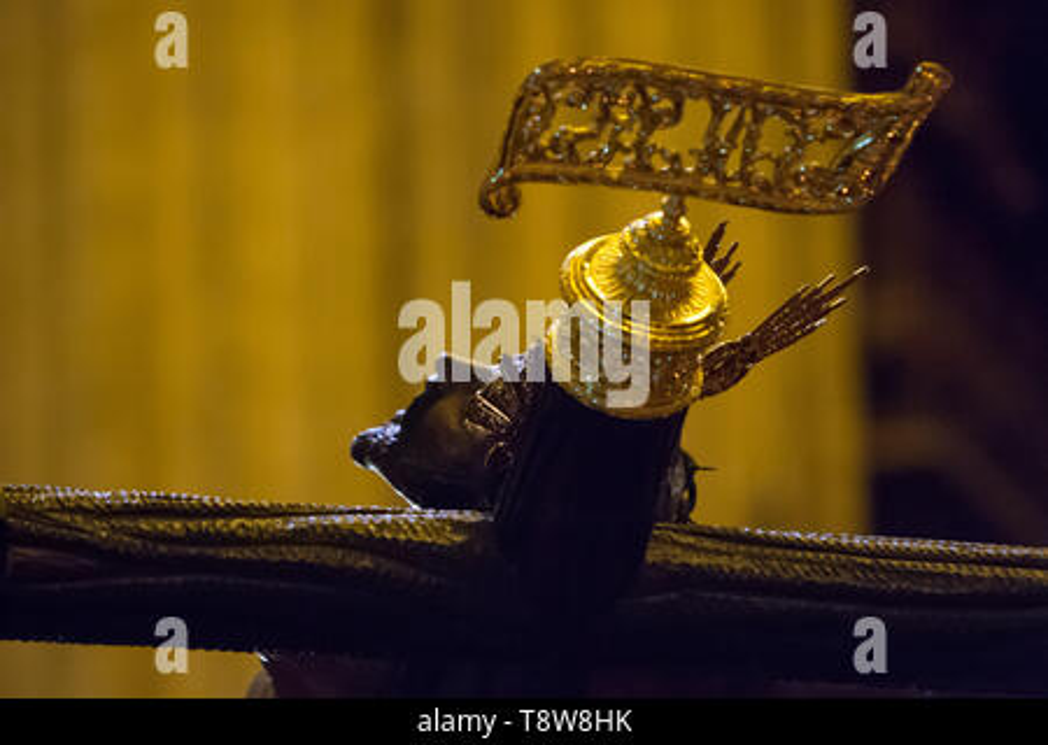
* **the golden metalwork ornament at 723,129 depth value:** 2.21 meters
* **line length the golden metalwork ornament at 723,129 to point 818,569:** 0.42 meters
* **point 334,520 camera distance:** 2.23 meters
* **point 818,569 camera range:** 2.32 meters
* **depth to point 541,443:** 2.14 meters
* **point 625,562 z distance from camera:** 2.20 meters
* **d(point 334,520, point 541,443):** 0.22 meters
